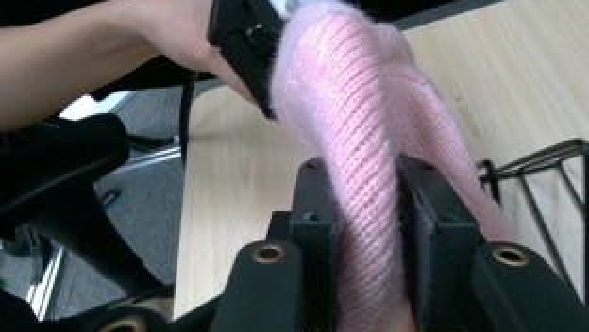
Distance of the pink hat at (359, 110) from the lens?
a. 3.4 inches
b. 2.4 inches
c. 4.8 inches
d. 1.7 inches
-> a
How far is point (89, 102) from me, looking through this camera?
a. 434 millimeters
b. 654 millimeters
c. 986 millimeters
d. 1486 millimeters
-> d
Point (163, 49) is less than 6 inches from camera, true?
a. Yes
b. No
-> b
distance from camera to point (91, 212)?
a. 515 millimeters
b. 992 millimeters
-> a
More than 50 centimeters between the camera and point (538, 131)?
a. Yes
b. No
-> b
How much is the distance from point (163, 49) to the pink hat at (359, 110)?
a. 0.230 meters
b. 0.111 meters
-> a
